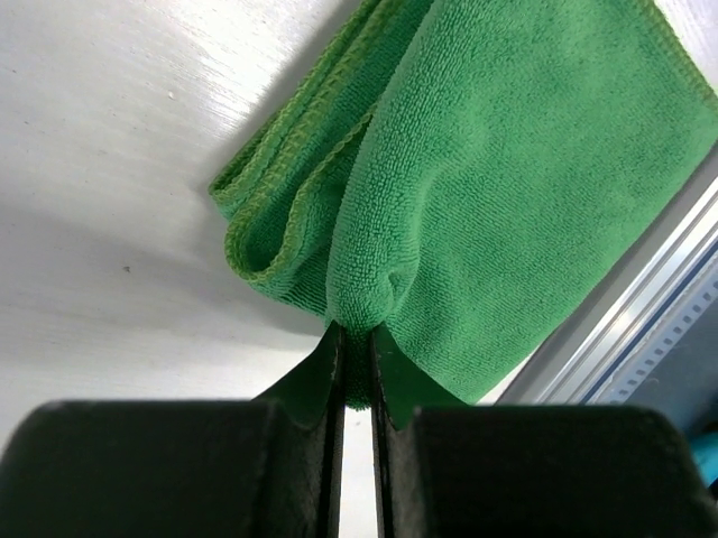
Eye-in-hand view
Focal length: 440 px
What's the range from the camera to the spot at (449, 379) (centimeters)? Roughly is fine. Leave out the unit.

17

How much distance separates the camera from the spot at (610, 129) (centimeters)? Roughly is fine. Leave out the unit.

15

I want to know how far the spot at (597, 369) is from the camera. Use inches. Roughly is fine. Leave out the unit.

13

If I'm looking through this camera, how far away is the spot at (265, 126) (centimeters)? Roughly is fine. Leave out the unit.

13

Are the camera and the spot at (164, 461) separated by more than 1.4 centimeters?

Yes.

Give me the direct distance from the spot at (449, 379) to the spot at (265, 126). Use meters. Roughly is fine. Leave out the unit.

0.11

